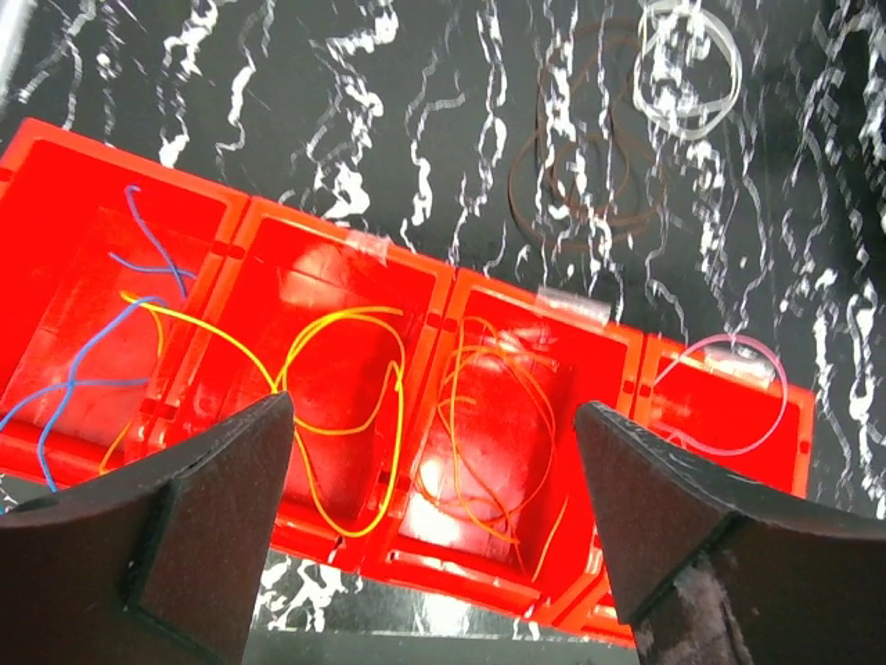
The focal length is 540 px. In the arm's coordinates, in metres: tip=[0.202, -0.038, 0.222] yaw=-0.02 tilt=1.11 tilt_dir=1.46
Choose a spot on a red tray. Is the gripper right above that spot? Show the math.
Red tray: pixel (435, 550)
Spot straight below the gripper: (389, 435)
Offset right in the picture ≈ 0.035 m
Offset up in the picture ≈ -0.065 m
Picture right, in the arm's axes = (cos(yaw), sin(yaw)) = (cos(-0.02), sin(-0.02)) = (1.000, -0.020)
Picture up, in the arm's axes = (-sin(yaw), cos(yaw)) = (0.020, 1.000)
Move = offset right × picture right + offset up × picture up = 0.035 × (1.000, -0.020) + (-0.065) × (0.020, 1.000) = (0.034, -0.066) m
Target = tip + move = (0.202, -0.038) + (0.034, -0.066) = (0.236, -0.104) m
Length of the move = √(0.034² + (-0.066)²) = 0.074 m
Lined up (within 0.02 m)? 0.074 ≥ 0.02, so no
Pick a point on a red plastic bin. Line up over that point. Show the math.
Red plastic bin: pixel (65, 215)
Spot straight below the gripper: (389, 435)
Offset right in the picture ≈ -0.195 m
Offset up in the picture ≈ 0.126 m
Picture right, in the arm's axes = (cos(yaw), sin(yaw)) = (cos(-0.02), sin(-0.02)) = (1.000, -0.020)
Picture up, in the arm's axes = (-sin(yaw), cos(yaw)) = (0.020, 1.000)
Move = offset right × picture right + offset up × picture up = -0.195 × (1.000, -0.020) + 0.126 × (0.020, 1.000) = (-0.192, 0.130) m
Target = tip + move = (0.202, -0.038) + (-0.192, 0.130) = (0.010, 0.092) m
Length of the move = √((-0.192)² + 0.130²) = 0.232 m
Lined up to begin with (within 0.02 m)? 0.232 ≥ 0.02, so no
